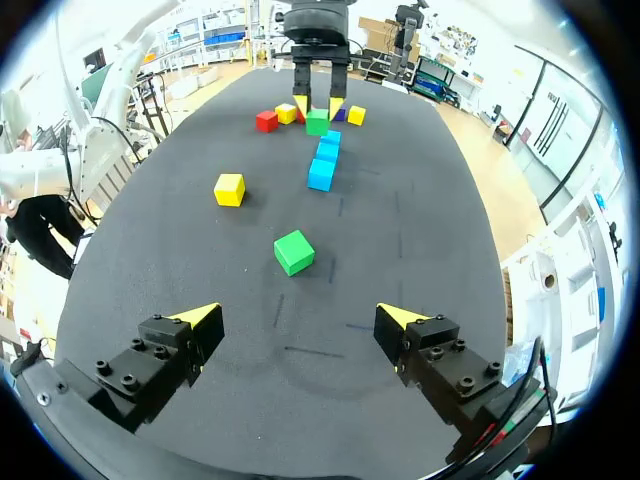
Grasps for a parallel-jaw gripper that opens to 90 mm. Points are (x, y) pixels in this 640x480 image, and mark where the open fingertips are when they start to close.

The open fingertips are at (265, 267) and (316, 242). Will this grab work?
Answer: Yes

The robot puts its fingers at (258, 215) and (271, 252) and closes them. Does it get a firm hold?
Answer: No

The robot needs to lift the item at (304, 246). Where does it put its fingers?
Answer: [[272, 269], [313, 245]]

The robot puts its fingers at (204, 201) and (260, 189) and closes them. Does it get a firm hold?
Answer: Yes

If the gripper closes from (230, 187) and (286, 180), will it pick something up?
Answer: No

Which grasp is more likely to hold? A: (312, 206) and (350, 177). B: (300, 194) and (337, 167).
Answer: B

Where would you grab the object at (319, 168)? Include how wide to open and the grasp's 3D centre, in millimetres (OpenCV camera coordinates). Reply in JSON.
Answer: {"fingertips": [[302, 175], [338, 183]], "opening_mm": 52, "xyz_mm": [21, -75, 288]}

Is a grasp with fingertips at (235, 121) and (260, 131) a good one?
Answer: No

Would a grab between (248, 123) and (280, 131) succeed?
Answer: Yes

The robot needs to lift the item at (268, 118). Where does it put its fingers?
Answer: [[253, 120], [282, 130]]

